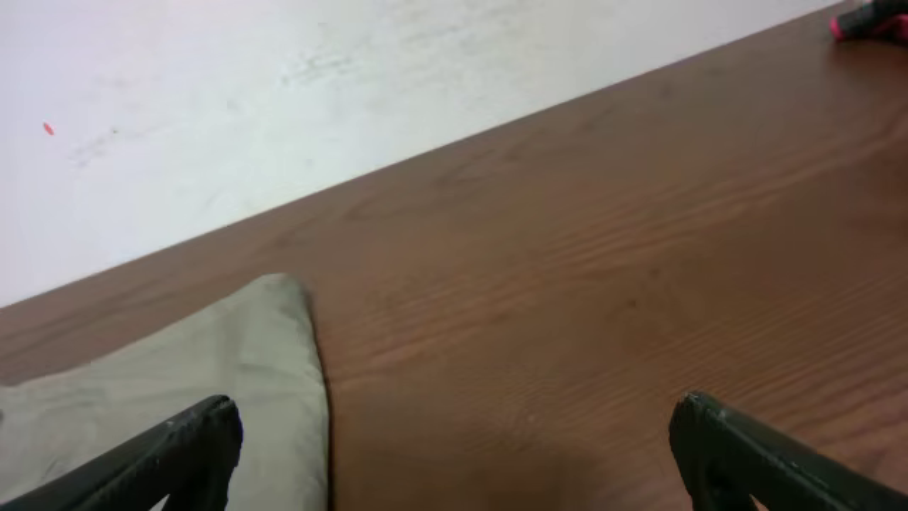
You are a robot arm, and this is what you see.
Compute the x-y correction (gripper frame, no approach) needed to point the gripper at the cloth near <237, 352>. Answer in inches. 6.2 in to the left and 5.4 in down
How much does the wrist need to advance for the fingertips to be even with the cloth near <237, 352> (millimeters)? 197 mm
